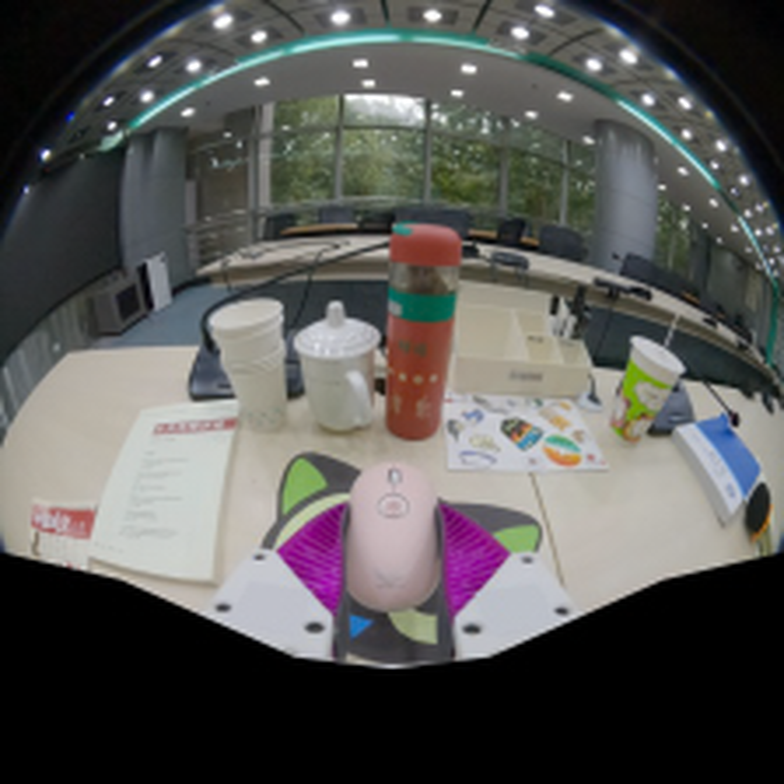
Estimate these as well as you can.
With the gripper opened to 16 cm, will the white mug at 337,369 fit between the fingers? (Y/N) Y
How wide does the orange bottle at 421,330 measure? 5.9 cm
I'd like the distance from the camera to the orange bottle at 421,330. 26.9 cm
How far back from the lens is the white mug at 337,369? 28.5 cm
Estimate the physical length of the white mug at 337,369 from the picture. 13.4 cm
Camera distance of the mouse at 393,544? 12.8 cm
